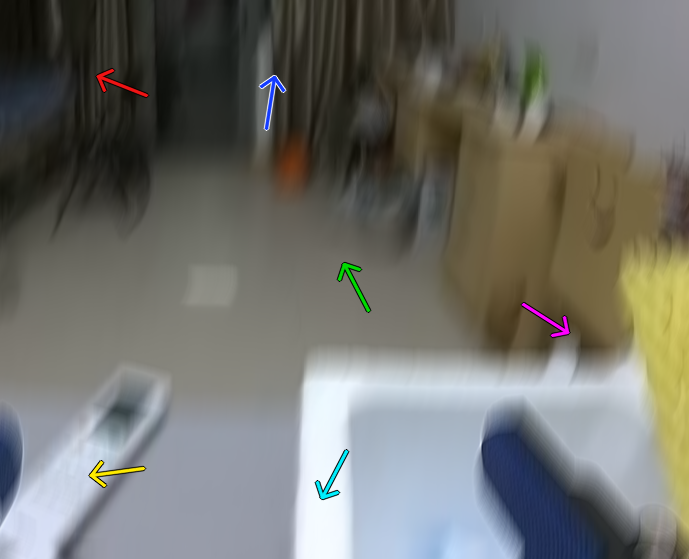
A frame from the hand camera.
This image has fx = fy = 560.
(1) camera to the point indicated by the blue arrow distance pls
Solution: 343.4 cm
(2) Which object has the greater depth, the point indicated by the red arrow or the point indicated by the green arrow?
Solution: The point indicated by the red arrow
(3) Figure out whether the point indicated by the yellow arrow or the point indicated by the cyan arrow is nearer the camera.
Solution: The point indicated by the cyan arrow
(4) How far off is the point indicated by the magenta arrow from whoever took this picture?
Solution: 142.6 cm
